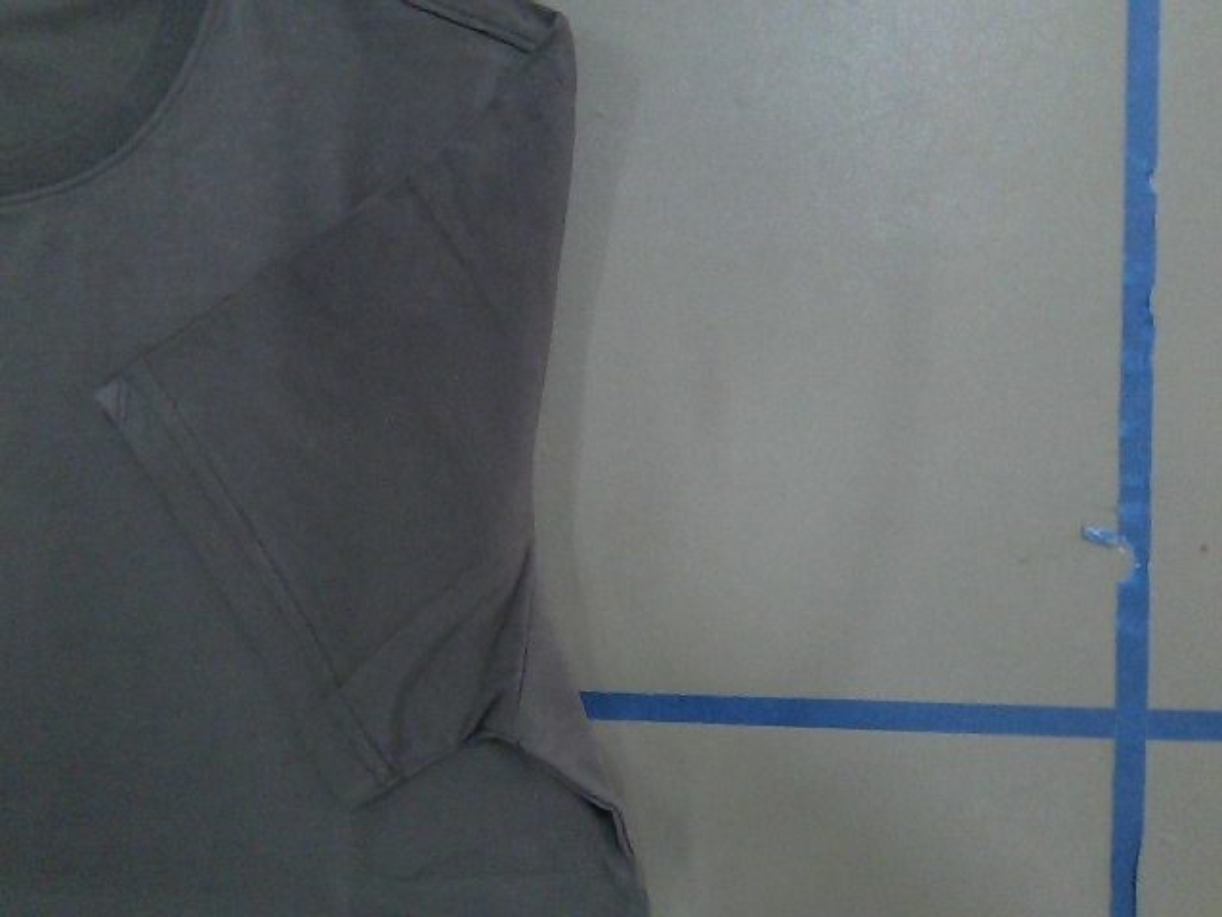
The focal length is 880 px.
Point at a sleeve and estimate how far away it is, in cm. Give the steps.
Pixel: (333, 428)
Opposite edges: (121, 434), (537, 412)
Apparent size = sqrt((537 - 121)^2 + (434 - 412)^2) = 417 px
True size: about 15.1 cm
Distance = focal length * true size / apparent size = 880 * 15.1 / 417 = 31.9 cm
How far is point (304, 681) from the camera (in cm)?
30.8
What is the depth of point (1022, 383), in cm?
28.7
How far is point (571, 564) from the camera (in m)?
0.30
